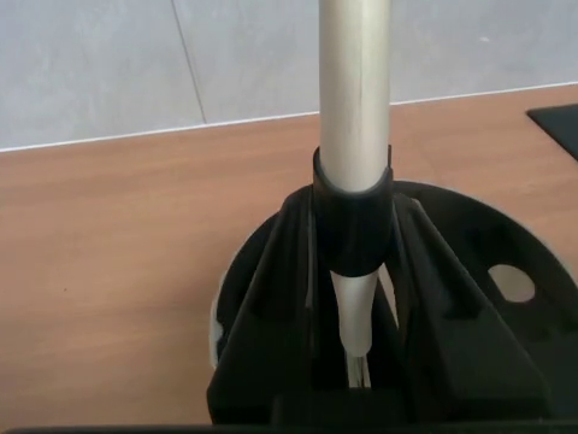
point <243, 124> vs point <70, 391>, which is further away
Point <243, 124>.
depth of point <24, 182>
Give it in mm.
521 mm.
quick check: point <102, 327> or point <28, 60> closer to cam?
Point <102, 327>.
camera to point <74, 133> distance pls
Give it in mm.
623 mm.
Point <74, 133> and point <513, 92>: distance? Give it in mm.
726 mm.
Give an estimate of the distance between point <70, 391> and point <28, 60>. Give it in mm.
451 mm.
